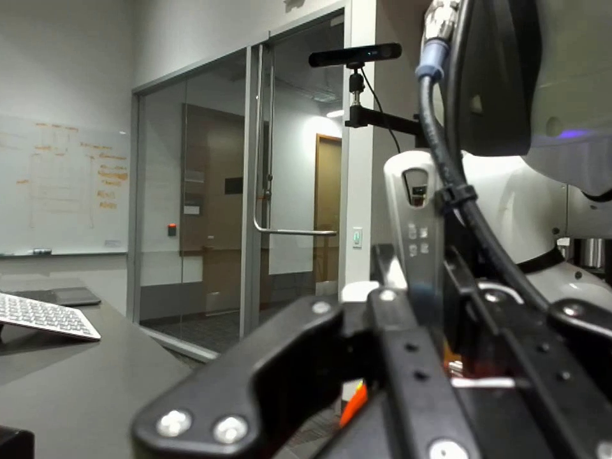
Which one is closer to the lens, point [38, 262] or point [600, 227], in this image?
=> point [600, 227]
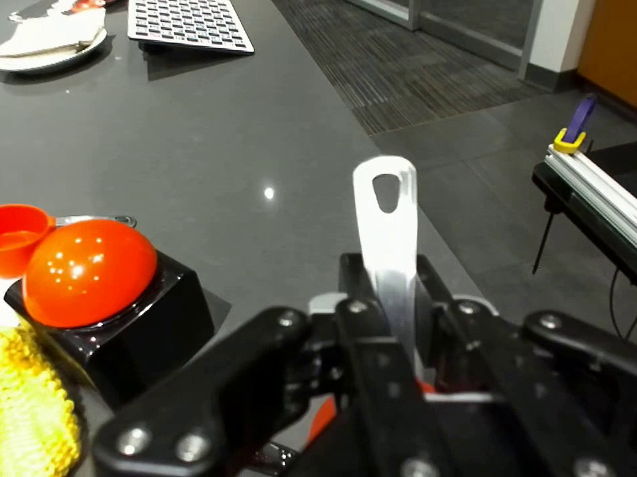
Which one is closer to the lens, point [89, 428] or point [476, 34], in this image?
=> point [89, 428]
